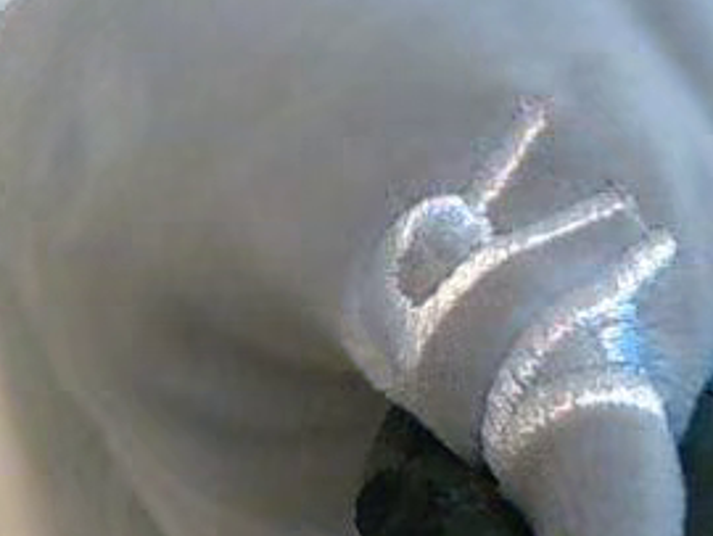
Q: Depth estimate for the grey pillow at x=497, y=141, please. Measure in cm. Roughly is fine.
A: 9
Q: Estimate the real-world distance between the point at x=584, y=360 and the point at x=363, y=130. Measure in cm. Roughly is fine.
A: 4
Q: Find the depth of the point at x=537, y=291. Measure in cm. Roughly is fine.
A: 7
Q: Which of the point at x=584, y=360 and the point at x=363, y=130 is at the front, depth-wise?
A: point at x=584, y=360
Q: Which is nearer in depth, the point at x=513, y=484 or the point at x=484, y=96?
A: point at x=513, y=484
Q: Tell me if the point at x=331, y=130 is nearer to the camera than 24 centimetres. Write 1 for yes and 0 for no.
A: 1
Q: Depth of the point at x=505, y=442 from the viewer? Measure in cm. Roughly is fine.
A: 7
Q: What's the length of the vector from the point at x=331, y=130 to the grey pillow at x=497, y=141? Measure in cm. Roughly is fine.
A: 2
